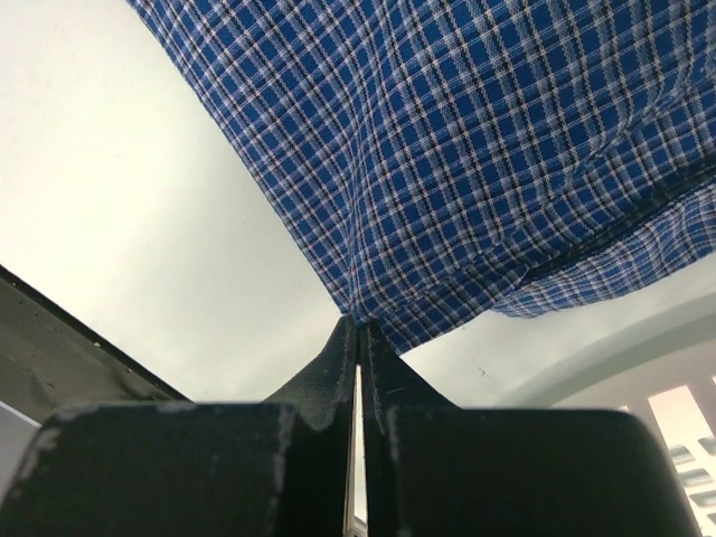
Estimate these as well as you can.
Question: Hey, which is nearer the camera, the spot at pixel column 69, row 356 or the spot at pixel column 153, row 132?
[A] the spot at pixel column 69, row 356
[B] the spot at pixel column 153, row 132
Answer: [B]

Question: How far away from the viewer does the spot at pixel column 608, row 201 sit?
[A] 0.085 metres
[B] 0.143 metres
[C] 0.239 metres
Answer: [B]

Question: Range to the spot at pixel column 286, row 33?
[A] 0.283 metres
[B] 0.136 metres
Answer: [B]

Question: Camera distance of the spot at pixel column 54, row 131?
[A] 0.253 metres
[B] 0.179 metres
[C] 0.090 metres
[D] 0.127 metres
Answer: [B]

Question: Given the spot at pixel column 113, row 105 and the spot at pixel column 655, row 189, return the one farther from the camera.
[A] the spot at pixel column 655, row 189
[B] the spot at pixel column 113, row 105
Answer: [B]

